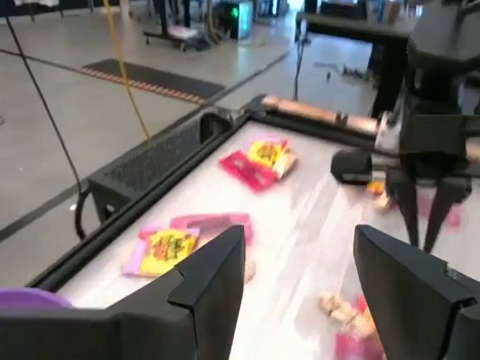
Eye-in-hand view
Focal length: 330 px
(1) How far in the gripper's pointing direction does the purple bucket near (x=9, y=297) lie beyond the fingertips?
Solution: 9.2cm
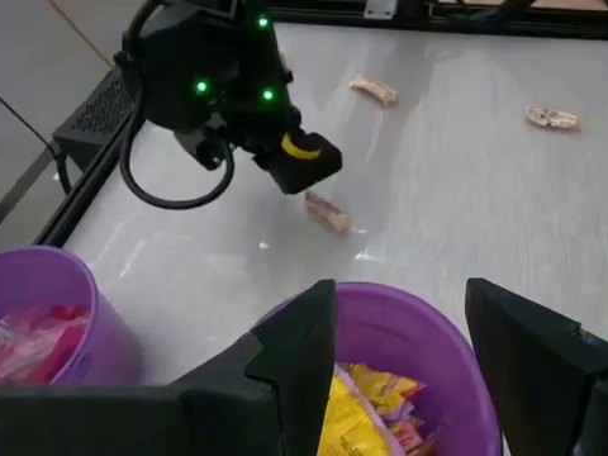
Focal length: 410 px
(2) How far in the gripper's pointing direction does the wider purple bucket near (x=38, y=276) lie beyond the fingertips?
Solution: 21.8cm
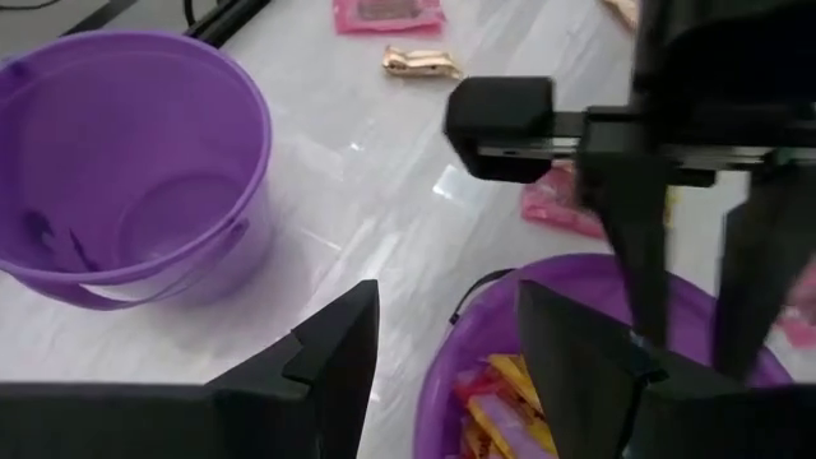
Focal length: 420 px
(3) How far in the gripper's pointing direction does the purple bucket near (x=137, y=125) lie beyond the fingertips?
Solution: 17.5cm
